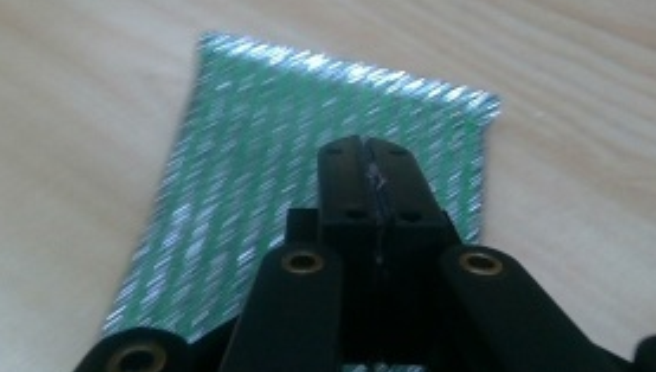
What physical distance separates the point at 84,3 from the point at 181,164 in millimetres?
74

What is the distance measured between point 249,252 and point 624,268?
10.9 centimetres

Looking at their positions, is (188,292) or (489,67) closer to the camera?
(188,292)

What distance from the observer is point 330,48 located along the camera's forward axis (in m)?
0.18

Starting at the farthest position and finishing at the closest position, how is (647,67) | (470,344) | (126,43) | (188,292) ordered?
(647,67)
(126,43)
(188,292)
(470,344)

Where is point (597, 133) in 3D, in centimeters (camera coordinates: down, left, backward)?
(-1.8, -9.0, -17.5)

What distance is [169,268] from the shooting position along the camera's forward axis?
13.8cm

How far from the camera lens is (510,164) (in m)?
0.17

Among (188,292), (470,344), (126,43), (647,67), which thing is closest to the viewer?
(470,344)

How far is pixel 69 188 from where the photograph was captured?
144mm

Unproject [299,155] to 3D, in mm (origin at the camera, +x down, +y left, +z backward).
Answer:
(-10, 9, -158)

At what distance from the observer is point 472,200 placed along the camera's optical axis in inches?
6.21

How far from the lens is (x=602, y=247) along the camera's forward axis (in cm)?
15.7

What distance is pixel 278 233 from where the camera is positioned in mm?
146

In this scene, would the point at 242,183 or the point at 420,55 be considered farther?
the point at 420,55

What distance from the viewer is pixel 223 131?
0.16m

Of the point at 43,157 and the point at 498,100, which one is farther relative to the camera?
the point at 498,100

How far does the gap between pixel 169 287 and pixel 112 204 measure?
3.0 centimetres

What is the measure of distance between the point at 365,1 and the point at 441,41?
32 mm

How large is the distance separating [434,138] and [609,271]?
0.209 feet

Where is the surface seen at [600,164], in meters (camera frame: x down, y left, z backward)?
(-0.007, -0.088, -0.170)

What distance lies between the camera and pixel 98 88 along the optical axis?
6.24 inches
